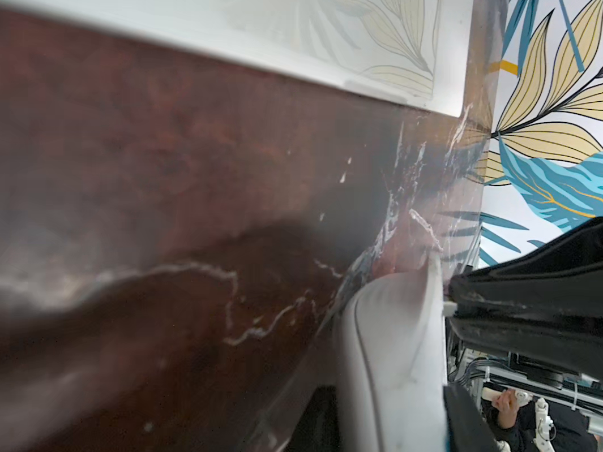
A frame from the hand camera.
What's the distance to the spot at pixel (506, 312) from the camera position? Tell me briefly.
The spot at pixel (506, 312) sits 114 millimeters from the camera.
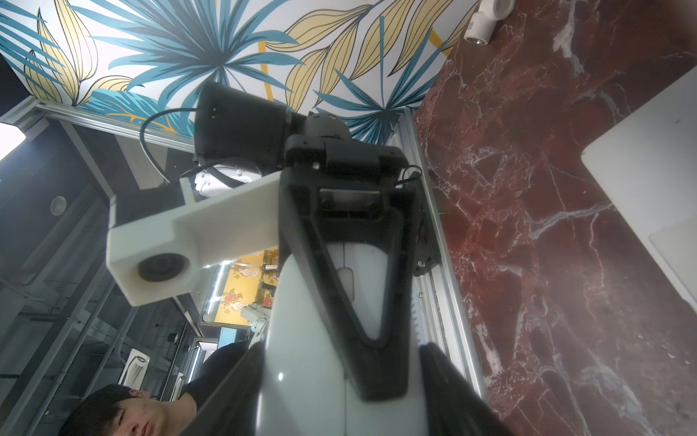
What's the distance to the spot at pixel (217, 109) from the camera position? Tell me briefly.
The spot at pixel (217, 109) sits 169 millimeters from the camera.
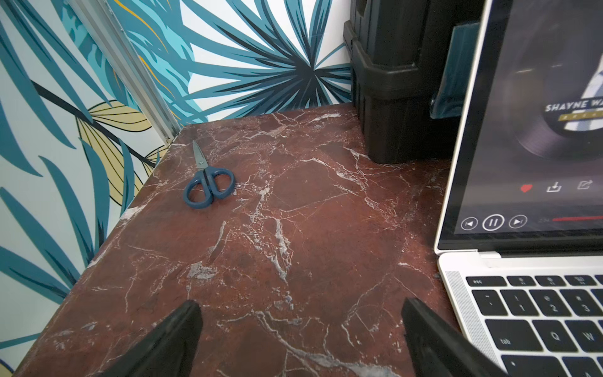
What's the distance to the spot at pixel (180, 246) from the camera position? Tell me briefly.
The spot at pixel (180, 246) sits 235 millimeters from the camera.
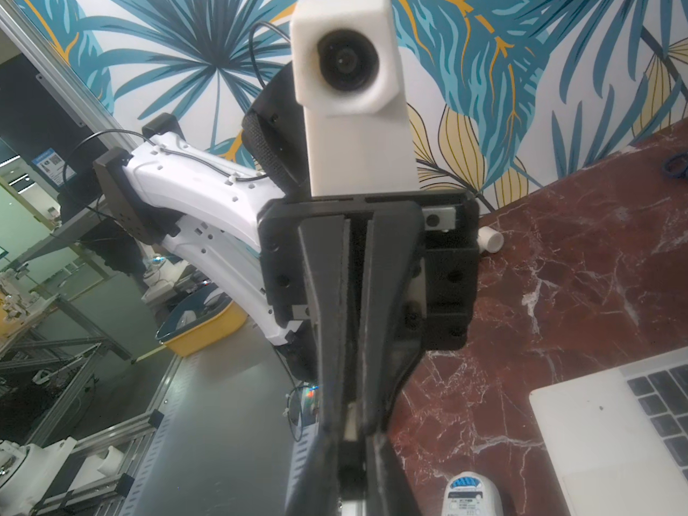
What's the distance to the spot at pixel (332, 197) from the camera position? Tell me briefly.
The spot at pixel (332, 197) sits 161 millimeters from the camera.
